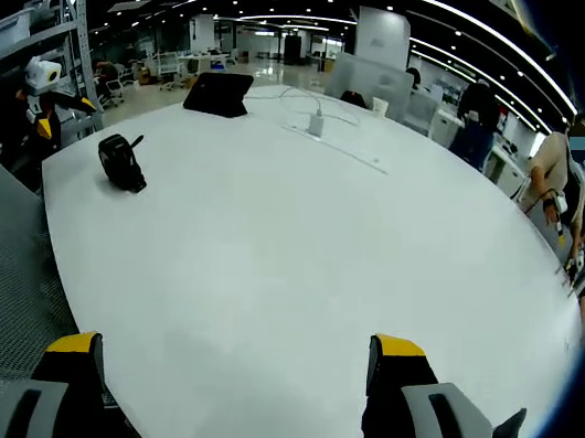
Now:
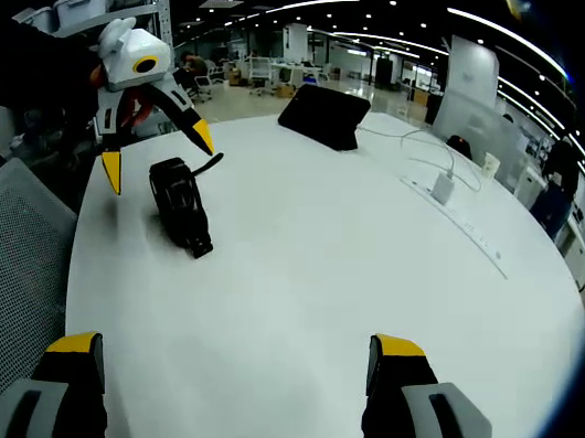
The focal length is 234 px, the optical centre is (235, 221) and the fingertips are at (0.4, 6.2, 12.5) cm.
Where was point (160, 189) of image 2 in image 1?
[108, 153]
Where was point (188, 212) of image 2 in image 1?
[127, 164]
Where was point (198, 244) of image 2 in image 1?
[137, 184]
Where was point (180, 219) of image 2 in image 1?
[123, 171]
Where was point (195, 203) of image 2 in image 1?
[131, 159]
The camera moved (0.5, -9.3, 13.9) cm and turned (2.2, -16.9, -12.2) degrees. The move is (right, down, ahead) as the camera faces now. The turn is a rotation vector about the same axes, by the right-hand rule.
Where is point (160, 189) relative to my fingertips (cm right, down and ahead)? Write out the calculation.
Same point in image 1: (108, 153)
Lens distortion: too large to triangulate
Depth by eye: about 24.7 cm
Right of the camera: about -8.3 cm
Down from the camera: about -3.5 cm
Offset = (right, down, depth) - fingertips = (-8.3, -3.5, 24.7) - (0.4, 6.2, 12.5) = (-8.7, -9.7, 12.2) cm
Between the fingers? no
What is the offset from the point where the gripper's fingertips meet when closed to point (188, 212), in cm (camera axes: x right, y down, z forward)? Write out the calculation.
Same point in image 1: (127, 164)
Lens distortion: too large to triangulate
Depth by eye: about 24.2 cm
Right of the camera = (x - centre x) * depth / focal length = (188 - 235) * 24.2 / 234 = -4.9 cm
Down from the camera = (y - centre y) * depth / focal length = (212 - 221) * 24.2 / 234 = -0.9 cm
Offset = (right, down, depth) - fingertips = (-4.9, -0.9, 24.2) - (0.4, 6.2, 12.5) = (-5.3, -7.1, 11.7) cm
Between the fingers? no
